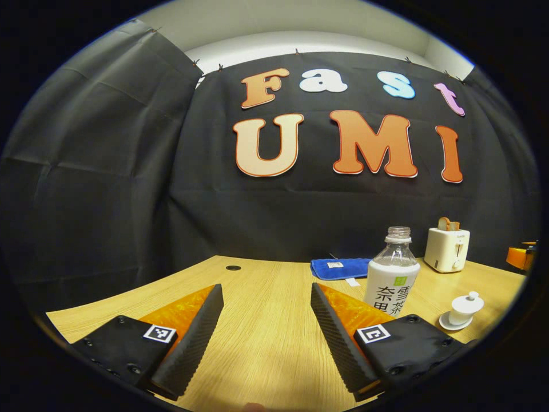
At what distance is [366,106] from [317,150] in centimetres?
38.8

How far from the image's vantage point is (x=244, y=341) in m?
0.232

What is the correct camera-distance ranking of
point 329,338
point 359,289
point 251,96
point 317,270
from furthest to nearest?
point 251,96 > point 317,270 > point 359,289 > point 329,338

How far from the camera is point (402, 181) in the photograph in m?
0.650

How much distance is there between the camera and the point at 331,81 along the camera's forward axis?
0.693 m

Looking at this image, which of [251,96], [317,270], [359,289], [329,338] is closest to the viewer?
[329,338]

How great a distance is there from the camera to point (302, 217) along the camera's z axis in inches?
28.06

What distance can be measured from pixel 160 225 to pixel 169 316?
80.9 cm

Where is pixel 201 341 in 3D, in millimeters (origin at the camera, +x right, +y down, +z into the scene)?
(-44, 93, 75)

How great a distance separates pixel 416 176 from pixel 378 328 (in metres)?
0.854

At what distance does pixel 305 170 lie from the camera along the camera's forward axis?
71.1cm

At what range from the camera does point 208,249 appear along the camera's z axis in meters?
0.774

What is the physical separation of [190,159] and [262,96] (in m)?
0.500

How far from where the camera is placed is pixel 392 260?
0.516 ft

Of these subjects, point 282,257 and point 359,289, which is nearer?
point 359,289

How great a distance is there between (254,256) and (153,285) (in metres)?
0.433

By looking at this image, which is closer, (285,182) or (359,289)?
(359,289)

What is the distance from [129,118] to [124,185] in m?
0.335

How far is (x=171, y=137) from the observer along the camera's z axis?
0.772 meters

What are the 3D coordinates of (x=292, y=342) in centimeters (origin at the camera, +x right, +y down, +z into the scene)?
(3.5, 27.1, 23.6)

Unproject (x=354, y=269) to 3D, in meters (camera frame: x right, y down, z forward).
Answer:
(0.294, 0.260, 0.583)

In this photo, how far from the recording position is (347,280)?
539 mm

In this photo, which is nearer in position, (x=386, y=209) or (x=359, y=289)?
(x=359, y=289)
